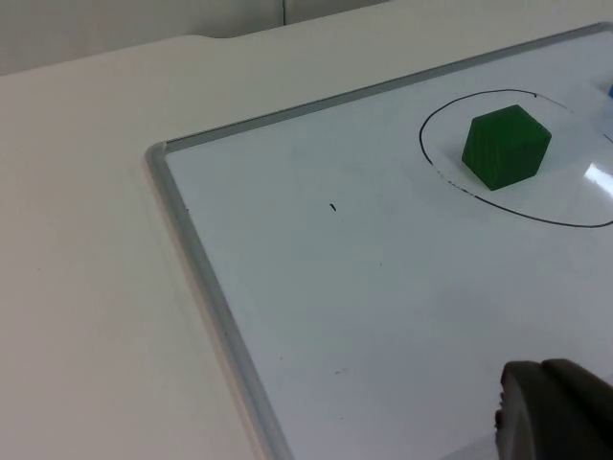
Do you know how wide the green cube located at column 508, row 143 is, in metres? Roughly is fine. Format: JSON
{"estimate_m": 0.08}
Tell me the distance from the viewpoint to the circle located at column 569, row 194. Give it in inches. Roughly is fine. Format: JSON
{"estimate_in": 21}
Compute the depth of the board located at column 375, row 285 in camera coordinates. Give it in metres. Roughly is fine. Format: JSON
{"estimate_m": 0.47}
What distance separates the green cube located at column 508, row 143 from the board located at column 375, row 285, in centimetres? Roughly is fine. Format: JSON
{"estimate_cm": 17}
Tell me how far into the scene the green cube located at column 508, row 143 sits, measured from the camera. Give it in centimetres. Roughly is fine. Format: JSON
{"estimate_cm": 50}
